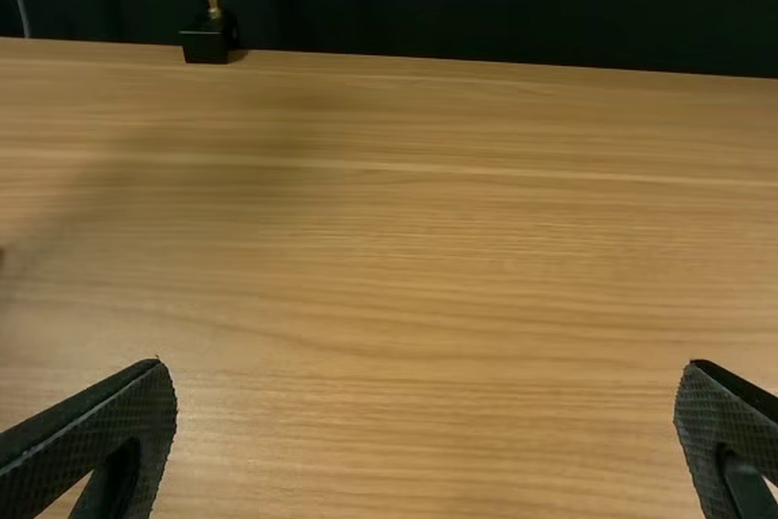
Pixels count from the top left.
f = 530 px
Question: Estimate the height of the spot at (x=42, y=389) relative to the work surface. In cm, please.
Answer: ~0.0cm

